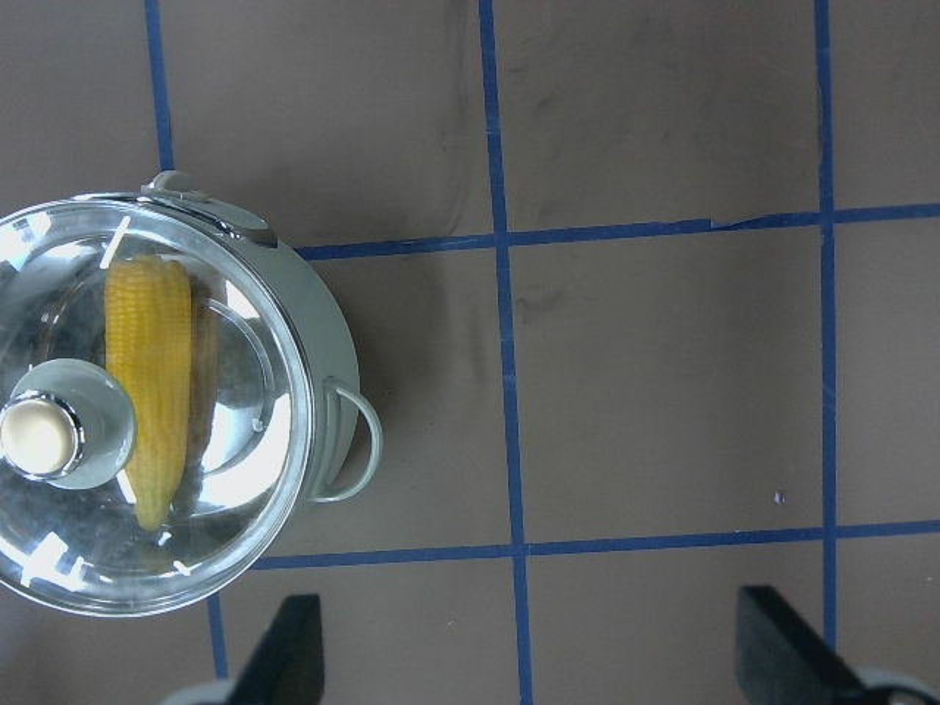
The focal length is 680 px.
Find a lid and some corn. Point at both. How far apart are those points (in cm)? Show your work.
Lid: pixel (154, 388), depth ~ 40.6 cm
Corn: pixel (149, 316), depth ~ 40.8 cm
Gap in the image plane ~ 4.3 cm
Depth gap = 40.8 - 40.6 = 0.2 cm
Total distance = sqrt(gap in the image plane**2 + depth gap**2) = sqrt(4.3**2 + 0.2**2) = 4.3 cm
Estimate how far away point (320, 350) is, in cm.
43.3
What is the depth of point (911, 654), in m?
0.525
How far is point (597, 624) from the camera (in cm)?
53.0
